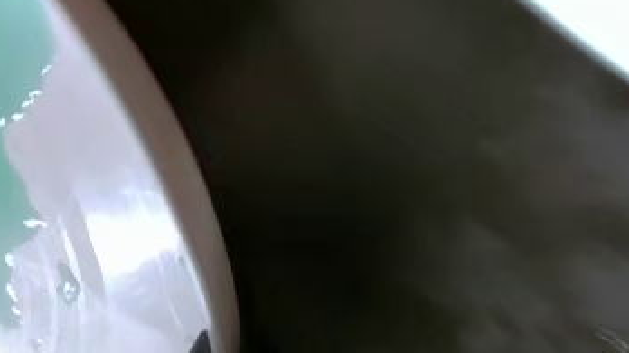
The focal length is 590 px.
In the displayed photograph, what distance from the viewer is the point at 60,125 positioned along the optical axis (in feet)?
0.320

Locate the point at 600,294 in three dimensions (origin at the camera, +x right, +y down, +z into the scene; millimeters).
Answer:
(37, 15, 83)

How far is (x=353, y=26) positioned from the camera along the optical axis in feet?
0.259

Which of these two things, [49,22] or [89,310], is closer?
[49,22]

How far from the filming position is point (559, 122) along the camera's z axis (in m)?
0.076

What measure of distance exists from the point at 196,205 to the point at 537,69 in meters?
0.053

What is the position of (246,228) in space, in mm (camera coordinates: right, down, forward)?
(-11, 9, 96)

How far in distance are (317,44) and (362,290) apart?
3.9 cm

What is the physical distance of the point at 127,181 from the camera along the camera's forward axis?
97 mm

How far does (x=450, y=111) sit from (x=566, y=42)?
1.6 centimetres

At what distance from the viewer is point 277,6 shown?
0.081 m

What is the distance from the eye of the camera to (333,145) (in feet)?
0.283

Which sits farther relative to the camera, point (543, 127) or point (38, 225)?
point (38, 225)

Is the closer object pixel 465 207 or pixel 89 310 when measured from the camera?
pixel 465 207

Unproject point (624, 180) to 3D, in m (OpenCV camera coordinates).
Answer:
(0.037, 0.000, 0.077)

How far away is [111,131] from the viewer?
0.309ft

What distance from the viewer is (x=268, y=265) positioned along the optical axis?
0.098m

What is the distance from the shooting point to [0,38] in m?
0.095

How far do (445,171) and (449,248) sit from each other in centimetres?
1.2

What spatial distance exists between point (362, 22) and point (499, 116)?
0.84 inches
